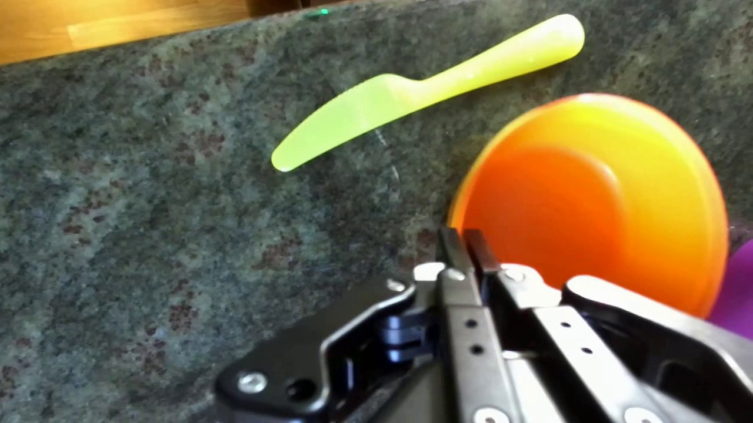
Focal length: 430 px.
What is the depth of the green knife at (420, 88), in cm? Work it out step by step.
Actual size ≈ 16.7 cm
Edge pixels: (278, 145), (580, 24)
Size in the image = √((580 − 278)² + (145 − 24)²) = 325 px
Depth = focal length × actual size ÷ size in the image = 430 × 16.7 ÷ 325 = 22.1 cm
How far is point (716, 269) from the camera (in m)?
0.176
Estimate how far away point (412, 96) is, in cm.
21.4
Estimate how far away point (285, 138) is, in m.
0.208
